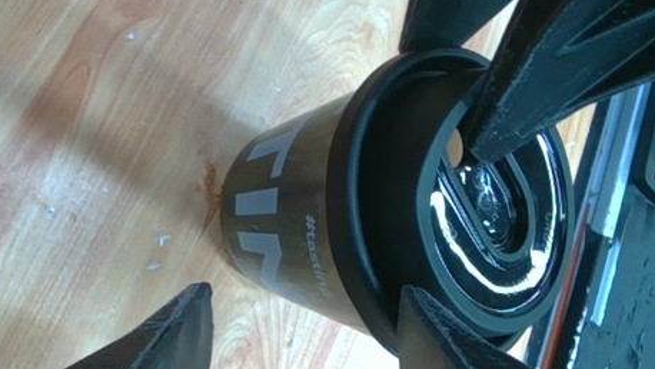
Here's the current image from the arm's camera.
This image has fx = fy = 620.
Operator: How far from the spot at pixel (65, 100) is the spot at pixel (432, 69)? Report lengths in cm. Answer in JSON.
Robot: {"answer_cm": 12.2}
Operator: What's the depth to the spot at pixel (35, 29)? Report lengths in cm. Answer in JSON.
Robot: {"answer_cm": 20.4}
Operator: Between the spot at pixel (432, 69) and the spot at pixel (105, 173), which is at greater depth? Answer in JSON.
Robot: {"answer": "spot at pixel (105, 173)"}
